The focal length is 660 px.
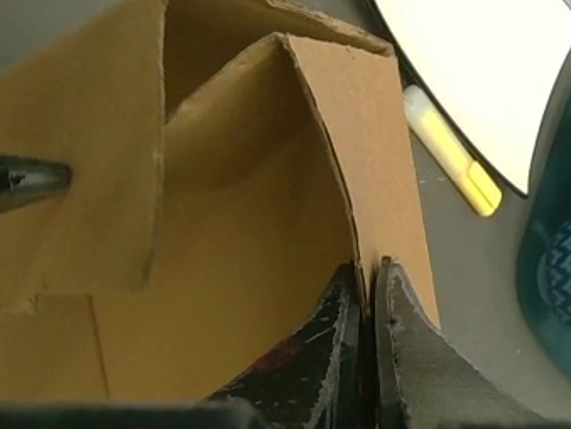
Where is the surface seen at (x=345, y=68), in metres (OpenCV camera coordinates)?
(0.013, -0.032, 0.142)

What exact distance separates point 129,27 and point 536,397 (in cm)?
48.8

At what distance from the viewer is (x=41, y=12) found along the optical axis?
0.968ft

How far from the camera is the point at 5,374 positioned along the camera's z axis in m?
0.259

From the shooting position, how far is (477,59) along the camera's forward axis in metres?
0.480

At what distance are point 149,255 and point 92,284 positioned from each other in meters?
0.017

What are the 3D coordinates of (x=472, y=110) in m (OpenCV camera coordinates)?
(0.136, -0.076, 0.467)

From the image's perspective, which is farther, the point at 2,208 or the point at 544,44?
the point at 544,44

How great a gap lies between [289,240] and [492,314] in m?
0.354

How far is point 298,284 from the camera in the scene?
17.9 cm

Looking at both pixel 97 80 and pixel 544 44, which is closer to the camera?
pixel 97 80

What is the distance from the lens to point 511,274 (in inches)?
20.08

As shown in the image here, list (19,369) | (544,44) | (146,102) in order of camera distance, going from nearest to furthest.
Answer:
(146,102) < (19,369) < (544,44)

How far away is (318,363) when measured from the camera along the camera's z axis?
9.1 cm

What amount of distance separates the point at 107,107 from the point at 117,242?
1.05 inches

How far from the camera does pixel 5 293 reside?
0.163m

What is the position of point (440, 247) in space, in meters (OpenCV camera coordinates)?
(0.108, 0.023, 0.454)

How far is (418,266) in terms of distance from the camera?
0.527 ft

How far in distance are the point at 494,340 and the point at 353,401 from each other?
0.444 m

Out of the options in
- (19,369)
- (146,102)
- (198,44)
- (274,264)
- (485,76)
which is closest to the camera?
(146,102)

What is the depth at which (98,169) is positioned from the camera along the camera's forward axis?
13.3cm

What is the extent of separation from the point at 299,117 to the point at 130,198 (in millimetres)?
54
